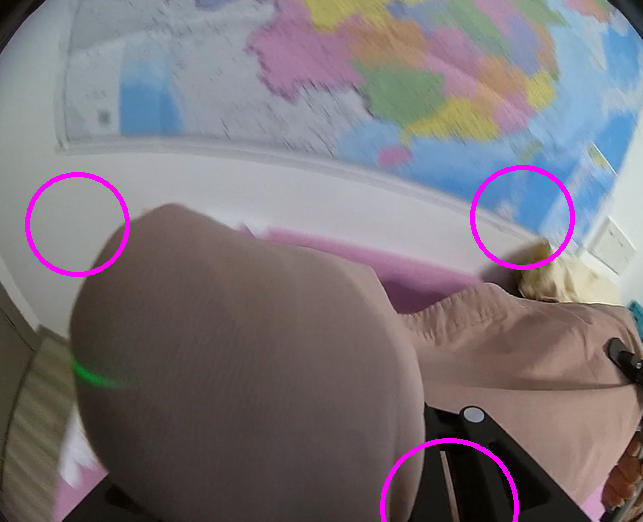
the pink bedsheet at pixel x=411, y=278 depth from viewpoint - 14 inches.
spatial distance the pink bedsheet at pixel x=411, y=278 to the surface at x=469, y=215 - 5 inches.
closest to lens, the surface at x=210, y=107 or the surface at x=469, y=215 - The surface at x=210, y=107.
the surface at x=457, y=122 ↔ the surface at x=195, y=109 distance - 12 inches.
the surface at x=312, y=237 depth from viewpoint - 14 inches.
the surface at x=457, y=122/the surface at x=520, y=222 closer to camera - The surface at x=457, y=122.
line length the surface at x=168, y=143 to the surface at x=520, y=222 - 20 inches.
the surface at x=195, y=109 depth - 10 inches.
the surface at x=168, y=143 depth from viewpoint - 11 inches.
